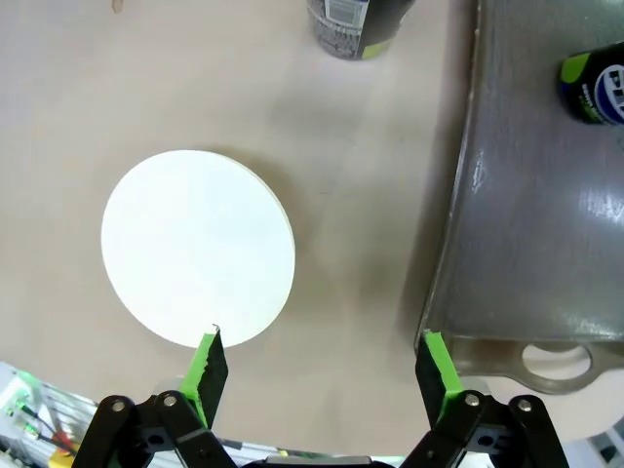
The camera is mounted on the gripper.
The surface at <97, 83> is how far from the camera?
0.200 metres

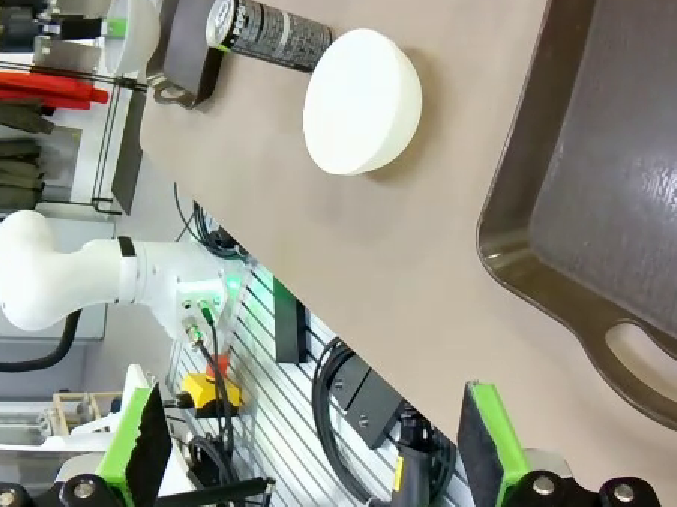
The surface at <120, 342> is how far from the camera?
4.275 metres

